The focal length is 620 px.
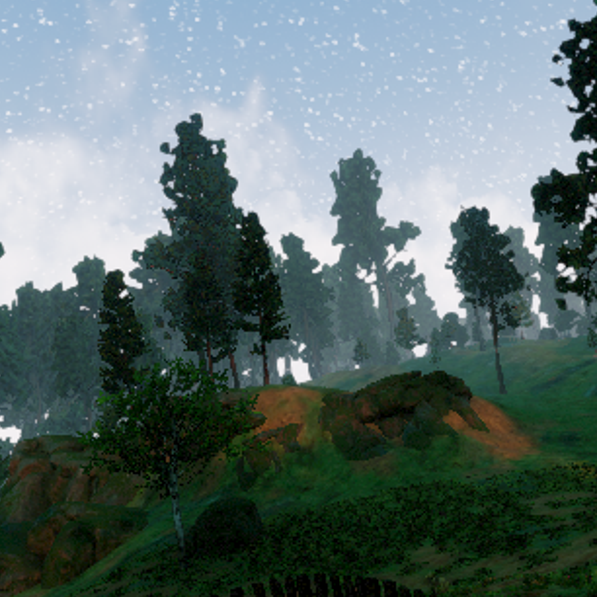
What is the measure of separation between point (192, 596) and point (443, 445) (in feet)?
70.2

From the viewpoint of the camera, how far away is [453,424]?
151 feet

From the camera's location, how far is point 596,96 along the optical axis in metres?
40.1

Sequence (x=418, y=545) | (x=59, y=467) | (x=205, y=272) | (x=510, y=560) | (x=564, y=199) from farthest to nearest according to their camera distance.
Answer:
1. (x=205, y=272)
2. (x=59, y=467)
3. (x=564, y=199)
4. (x=418, y=545)
5. (x=510, y=560)

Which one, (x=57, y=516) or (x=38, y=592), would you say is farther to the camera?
(x=57, y=516)

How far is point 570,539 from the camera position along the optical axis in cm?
2176

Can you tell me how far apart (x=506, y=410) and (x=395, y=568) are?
27903 mm

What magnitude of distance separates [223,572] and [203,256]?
144ft

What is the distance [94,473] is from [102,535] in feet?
45.7

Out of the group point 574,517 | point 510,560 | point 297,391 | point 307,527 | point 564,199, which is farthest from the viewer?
point 297,391

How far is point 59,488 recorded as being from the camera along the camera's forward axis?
5724cm

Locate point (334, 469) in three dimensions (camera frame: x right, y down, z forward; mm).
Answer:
(2774, 12145, 43769)

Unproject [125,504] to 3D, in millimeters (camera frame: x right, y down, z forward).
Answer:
(-13057, 16408, 51906)

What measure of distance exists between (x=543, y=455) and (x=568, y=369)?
37.6 m

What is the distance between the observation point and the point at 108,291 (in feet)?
225

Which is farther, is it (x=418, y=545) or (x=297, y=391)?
(x=297, y=391)

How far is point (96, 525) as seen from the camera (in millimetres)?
43067

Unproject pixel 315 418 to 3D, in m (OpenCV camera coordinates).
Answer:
(1.60, 9.51, 49.01)

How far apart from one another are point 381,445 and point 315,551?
640 inches

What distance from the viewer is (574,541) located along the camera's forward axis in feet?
70.0

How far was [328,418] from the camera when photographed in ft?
160

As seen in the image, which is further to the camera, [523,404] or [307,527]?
[523,404]

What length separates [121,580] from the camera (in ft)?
110
